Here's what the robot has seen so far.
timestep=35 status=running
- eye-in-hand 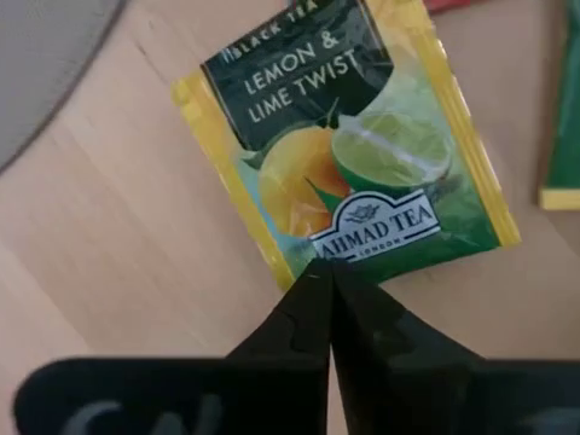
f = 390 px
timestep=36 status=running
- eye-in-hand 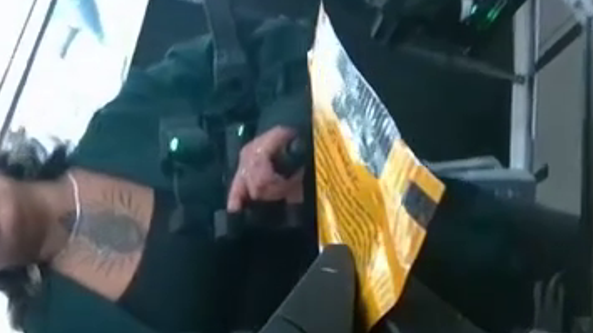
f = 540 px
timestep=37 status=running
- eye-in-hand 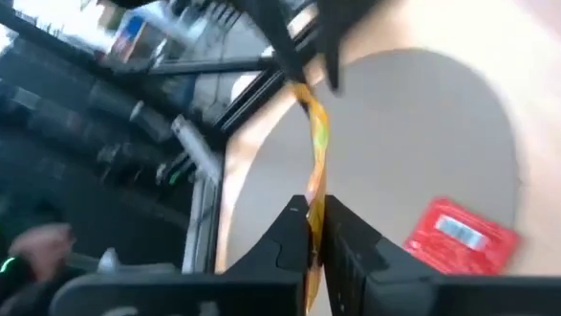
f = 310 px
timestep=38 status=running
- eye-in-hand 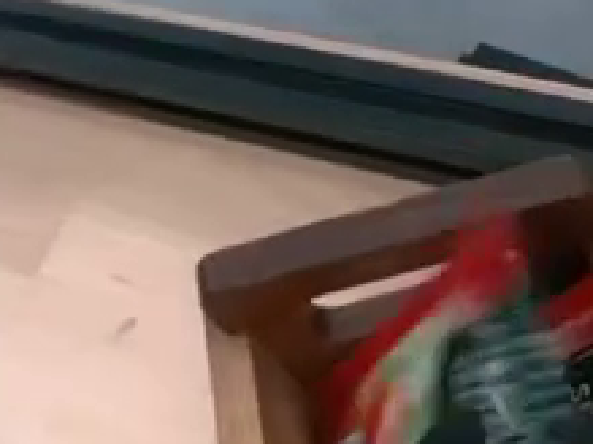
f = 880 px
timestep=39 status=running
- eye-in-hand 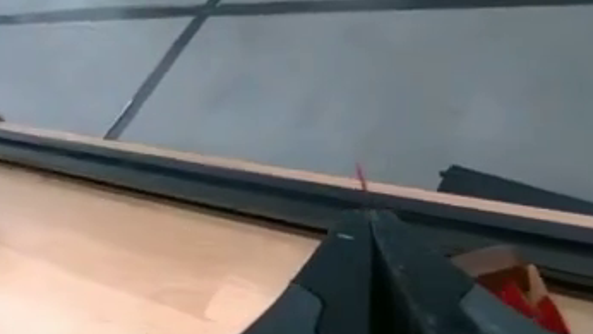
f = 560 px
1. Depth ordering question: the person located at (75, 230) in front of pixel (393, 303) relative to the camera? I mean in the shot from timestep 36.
no
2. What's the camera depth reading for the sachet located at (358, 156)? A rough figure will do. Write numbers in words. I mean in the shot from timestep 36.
ninety-nine millimetres
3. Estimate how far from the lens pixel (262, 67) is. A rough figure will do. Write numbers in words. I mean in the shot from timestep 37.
five hundred thirty-eight millimetres
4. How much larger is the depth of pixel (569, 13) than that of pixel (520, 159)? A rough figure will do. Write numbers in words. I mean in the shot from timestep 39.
two hundred fifty millimetres
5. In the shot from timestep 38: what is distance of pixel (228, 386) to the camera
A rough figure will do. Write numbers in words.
one hundred fifty-seven millimetres
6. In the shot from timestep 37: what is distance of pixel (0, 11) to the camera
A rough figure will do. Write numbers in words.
four hundred fifty-one millimetres
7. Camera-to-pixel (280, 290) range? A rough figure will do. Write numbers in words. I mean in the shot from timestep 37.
thirty-five millimetres
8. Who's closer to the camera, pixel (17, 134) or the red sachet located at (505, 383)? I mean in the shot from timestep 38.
the red sachet located at (505, 383)
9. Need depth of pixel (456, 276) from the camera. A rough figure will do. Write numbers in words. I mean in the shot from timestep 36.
four hundred seventy-seven millimetres
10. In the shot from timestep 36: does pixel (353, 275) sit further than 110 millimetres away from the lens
no
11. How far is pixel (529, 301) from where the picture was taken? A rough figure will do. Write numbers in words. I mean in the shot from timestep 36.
four hundred forty-two millimetres
